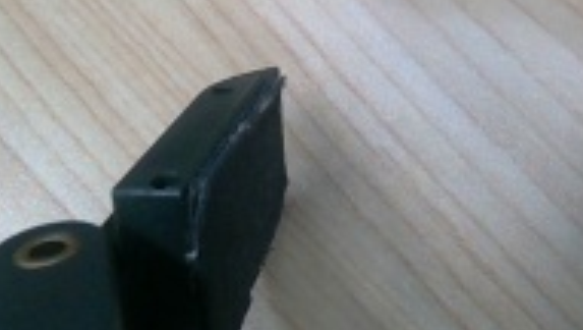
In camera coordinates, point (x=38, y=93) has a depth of 13 cm.
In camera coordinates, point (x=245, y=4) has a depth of 13 cm.
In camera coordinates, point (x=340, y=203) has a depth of 11 cm.
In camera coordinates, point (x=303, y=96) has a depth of 12 cm.
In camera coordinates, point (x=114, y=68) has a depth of 13 cm.
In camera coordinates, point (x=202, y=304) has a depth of 7 cm.
